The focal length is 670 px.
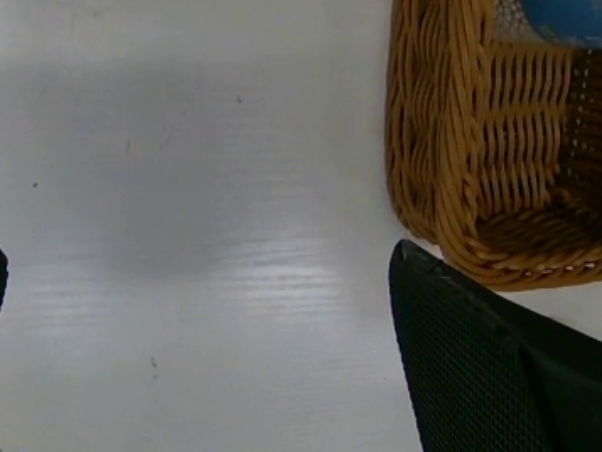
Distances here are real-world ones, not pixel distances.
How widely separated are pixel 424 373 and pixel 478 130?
15.2 cm

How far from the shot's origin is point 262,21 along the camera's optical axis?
0.890ft

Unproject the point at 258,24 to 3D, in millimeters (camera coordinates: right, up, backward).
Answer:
(-18, 84, -271)

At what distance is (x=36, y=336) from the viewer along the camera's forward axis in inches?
10.86

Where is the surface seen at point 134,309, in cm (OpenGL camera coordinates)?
(-7.4, -3.7, -29.0)

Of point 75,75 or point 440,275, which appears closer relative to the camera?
point 440,275

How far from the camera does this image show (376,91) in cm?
30.3

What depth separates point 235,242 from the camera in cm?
29.9

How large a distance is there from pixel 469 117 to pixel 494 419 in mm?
175

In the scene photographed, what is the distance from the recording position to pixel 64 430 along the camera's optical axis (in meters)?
0.296

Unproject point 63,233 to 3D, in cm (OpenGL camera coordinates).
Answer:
(-9.8, -0.3, -26.6)

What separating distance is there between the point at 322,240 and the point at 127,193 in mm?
96

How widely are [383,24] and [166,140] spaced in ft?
0.359

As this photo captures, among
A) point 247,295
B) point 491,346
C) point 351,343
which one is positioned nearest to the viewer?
point 491,346

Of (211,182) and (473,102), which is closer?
(473,102)

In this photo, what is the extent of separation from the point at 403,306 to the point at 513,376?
5.1 centimetres

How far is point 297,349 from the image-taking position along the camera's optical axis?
332mm

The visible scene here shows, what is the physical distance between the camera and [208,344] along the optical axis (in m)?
0.311

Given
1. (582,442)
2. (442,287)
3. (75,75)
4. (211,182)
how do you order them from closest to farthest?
(582,442)
(442,287)
(75,75)
(211,182)

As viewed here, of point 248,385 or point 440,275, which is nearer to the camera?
point 440,275

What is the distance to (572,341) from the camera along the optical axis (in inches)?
3.74

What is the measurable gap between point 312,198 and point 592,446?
0.239 meters

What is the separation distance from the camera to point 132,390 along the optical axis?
0.993ft
